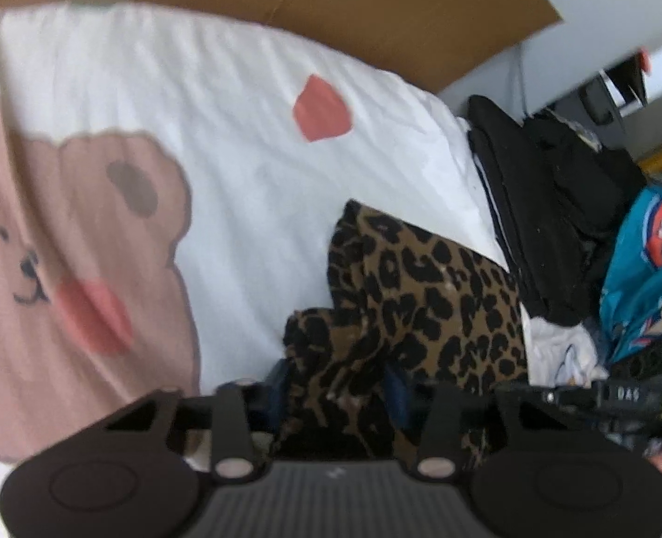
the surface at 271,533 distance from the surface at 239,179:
18.2 cm
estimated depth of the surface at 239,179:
18.9 cm
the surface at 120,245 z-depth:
13.5 cm
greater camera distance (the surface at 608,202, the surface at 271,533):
the surface at 608,202
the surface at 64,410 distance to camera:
9.5 cm
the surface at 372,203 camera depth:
24.9 cm
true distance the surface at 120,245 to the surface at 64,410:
7.8 cm
